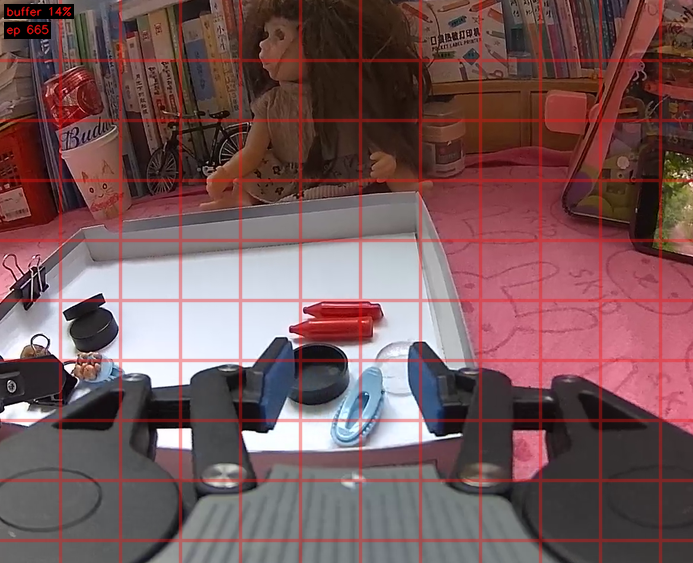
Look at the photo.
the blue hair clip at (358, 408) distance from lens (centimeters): 18.6
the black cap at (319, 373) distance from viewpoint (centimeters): 20.8
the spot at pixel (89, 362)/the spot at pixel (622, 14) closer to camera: spot at pixel (89, 362)
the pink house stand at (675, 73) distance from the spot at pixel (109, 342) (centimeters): 43.8
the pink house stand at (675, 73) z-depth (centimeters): 23.1
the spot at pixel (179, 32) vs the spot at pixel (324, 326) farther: spot at pixel (179, 32)
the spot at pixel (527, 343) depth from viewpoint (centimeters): 21.7
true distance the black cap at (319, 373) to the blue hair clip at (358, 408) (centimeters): 3.0
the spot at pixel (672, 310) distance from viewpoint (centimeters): 21.3
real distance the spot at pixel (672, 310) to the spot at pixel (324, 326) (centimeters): 20.8
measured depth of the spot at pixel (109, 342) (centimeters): 25.3
